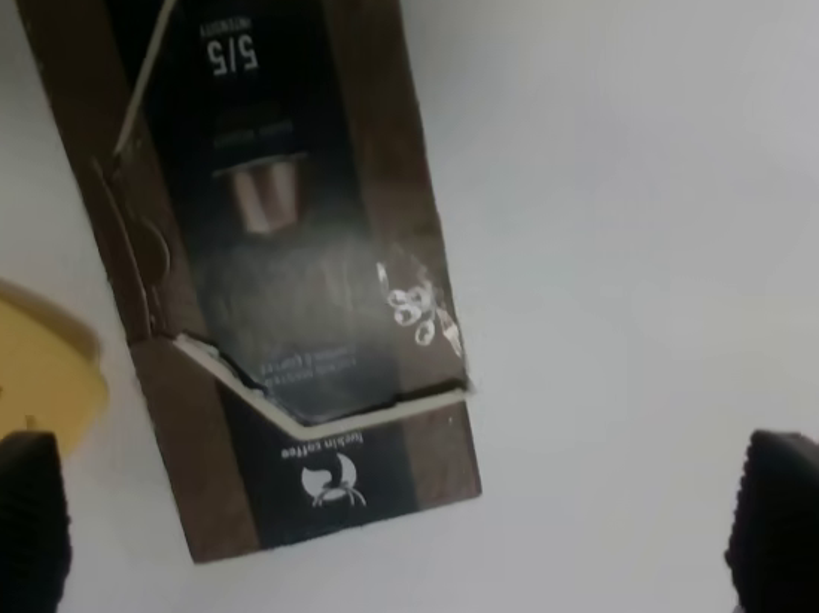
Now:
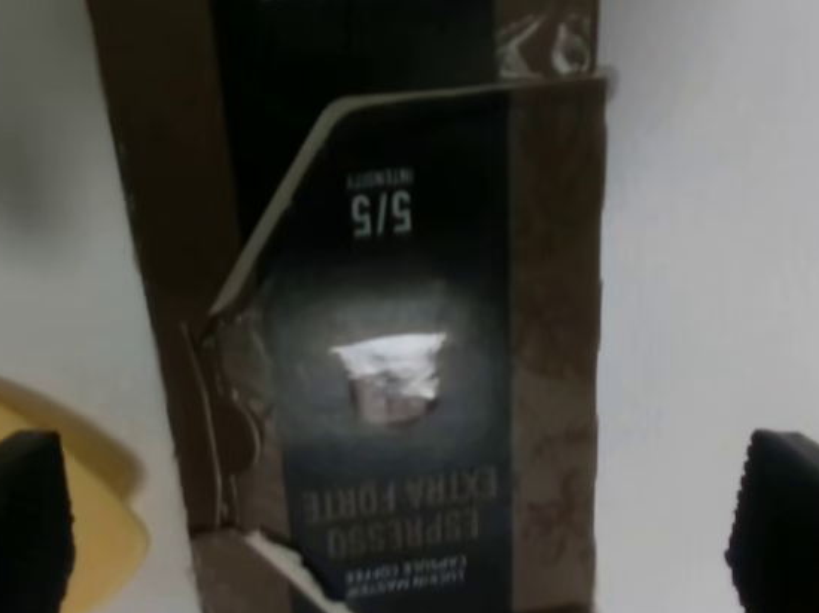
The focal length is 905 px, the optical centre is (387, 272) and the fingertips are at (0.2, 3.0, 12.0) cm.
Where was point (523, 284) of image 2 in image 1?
[354, 102]
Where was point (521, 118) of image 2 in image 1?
out of view
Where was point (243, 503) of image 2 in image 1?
[166, 311]
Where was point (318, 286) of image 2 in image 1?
[194, 120]
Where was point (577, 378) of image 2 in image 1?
[413, 182]
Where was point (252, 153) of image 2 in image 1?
[125, 15]
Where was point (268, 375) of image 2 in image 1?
[168, 196]
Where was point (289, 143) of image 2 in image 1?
[151, 4]
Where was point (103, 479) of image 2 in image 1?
[67, 342]
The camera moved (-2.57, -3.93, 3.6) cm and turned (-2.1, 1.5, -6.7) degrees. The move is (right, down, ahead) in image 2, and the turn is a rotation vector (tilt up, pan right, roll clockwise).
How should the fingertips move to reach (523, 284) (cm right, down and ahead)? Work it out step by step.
In image 1: (354, 102)
Lens distortion: small
Without the rotation = (354, 102) rotated by (2.1, -1.5, 6.7) degrees = (352, 63)
Disparity in y = 63 - 284 = -221 px
Pixels from centre = 63 - 272 = -209 px
Depth = (focal length * move down - pixels from centre * move ahead) / disparity = (905 * (-3.93) - (-209) * 3.6) / (-221) = (-3556.65 - (-752.4)) / (-221) = -2804.25 / (-221) = 12.7 cm
Right of the camera = (x - centre x) * depth / focal length = (523 - 387) * 12.7 / 905 = 1.9 cm
Down from the camera = (y - centre y) * depth / focal length = (284 - 272) * 12.7 / 905 = 0.2 cm
From the fingertips = (right, down, depth) - fingertips = (1.9, 0.2, 12.7) - (0.2, 3.0, 12.0) = (1.7, -2.8, 0.7) cm
If I closed now, would that point be between the fingertips? no
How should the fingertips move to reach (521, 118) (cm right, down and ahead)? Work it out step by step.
In image 1: out of view, so can't triangulate
Estimated depth: about 11.9 cm
Right of the camera = (x - centre x) * depth / focal length = (521 - 387) * 11.9 / 905 = 1.8 cm
Down from the camera = (y - centre y) * depth / focal length = (118 - 272) * 11.9 / 905 = -2.0 cm
From the fingertips = (right, down, depth) - fingertips = (1.8, -2.0, 11.9) - (0.2, 3.0, 12.0) = (1.6, -5.0, -0.1) cm
If I closed now, would that point be between the fingertips? no
